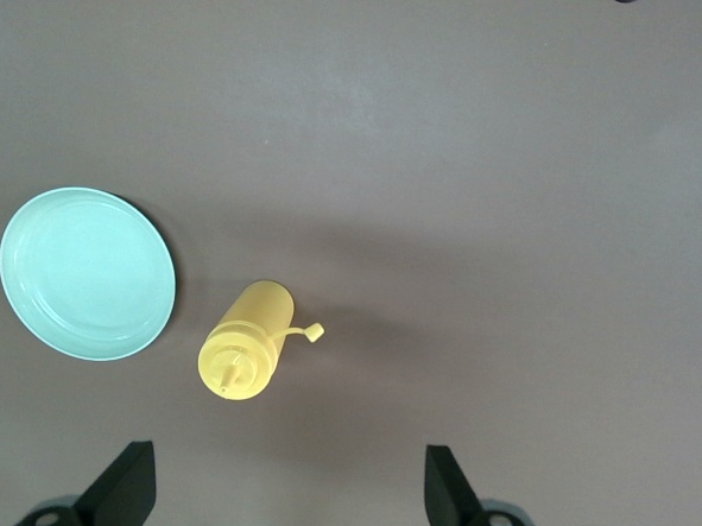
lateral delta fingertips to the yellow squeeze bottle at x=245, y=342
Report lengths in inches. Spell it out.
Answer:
left by two inches
